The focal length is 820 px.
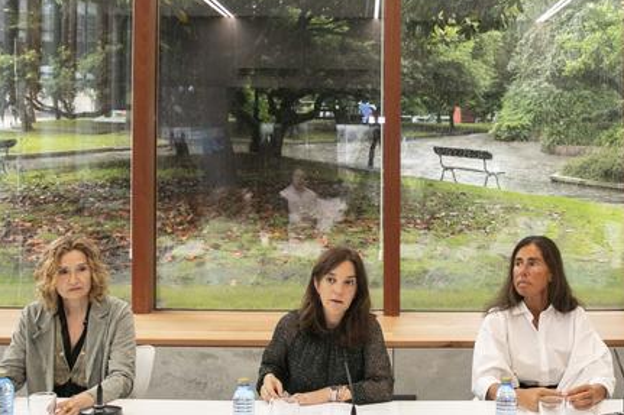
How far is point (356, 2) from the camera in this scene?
4471mm

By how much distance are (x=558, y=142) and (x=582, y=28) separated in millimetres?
655

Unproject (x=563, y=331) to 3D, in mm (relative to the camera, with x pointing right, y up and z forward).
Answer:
(946, -468, 3033)

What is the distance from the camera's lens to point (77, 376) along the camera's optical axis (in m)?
3.11

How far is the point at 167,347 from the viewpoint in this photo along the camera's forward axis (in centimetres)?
399

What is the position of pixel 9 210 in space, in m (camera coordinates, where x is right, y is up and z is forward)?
(-1.68, -0.01, 4.74)

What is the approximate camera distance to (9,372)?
307 cm

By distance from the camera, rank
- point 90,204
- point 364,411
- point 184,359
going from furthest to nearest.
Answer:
point 90,204 > point 184,359 > point 364,411

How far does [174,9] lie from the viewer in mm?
4562

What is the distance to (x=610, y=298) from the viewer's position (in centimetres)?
448

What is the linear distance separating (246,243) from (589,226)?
1929 millimetres

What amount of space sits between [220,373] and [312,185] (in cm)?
118

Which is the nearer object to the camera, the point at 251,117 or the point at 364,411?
the point at 364,411

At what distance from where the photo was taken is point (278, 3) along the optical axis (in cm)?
452

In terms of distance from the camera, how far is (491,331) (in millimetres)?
3043

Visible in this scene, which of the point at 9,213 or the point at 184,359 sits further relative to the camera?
the point at 9,213

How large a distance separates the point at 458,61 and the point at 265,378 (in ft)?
7.51

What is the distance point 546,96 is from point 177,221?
7.19ft

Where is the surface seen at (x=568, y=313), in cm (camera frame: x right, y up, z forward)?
(97, -40, 304)

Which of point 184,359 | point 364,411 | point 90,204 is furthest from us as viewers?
point 90,204

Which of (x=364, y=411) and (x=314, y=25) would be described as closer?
(x=364, y=411)

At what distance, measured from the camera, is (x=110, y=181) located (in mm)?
4687

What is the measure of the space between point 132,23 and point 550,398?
312cm
